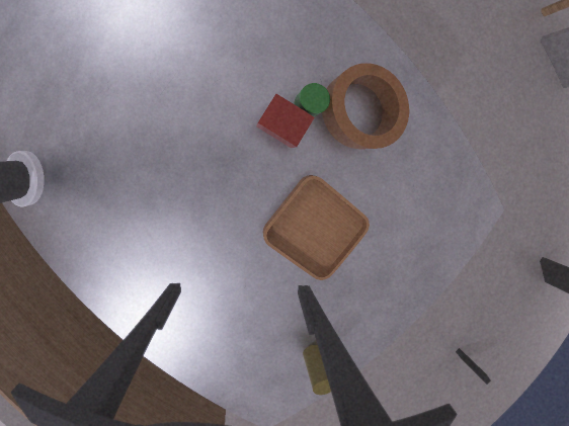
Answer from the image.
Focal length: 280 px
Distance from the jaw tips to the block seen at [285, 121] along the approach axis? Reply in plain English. 17.9 cm ahead.
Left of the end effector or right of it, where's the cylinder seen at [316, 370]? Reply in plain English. Right, I think.
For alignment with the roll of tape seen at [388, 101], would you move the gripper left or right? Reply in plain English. It's right for the roll of tape seen at [388, 101].
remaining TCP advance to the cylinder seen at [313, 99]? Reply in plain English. Looks like 18.3 cm.
